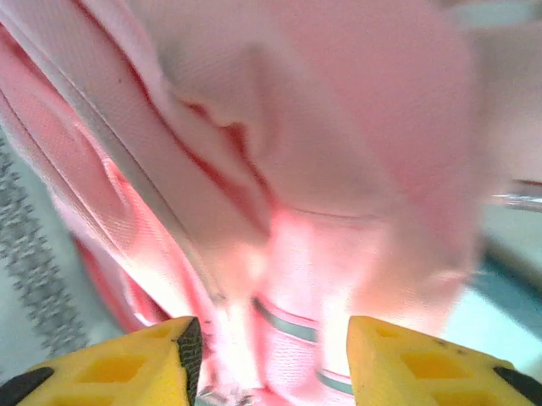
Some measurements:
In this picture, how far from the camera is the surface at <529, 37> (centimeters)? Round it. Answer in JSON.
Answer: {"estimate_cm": 14}
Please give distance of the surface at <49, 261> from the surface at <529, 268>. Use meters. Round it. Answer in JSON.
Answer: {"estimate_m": 0.70}
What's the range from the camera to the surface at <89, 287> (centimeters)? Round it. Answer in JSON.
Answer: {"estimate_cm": 65}
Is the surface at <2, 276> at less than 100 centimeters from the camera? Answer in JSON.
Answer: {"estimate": true}
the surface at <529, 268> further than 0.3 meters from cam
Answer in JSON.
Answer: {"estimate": false}
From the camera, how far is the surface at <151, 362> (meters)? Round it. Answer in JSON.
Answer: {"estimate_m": 0.07}
